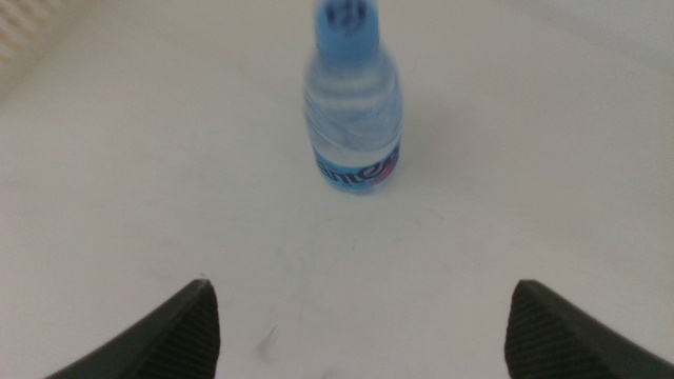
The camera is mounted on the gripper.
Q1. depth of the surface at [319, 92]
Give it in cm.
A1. 26.8

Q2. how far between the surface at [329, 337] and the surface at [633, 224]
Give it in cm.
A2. 24.5

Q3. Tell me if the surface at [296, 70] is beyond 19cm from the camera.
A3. Yes

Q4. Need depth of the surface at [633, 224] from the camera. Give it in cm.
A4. 36.3

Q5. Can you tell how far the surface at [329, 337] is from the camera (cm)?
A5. 34.2

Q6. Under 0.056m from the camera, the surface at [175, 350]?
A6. No

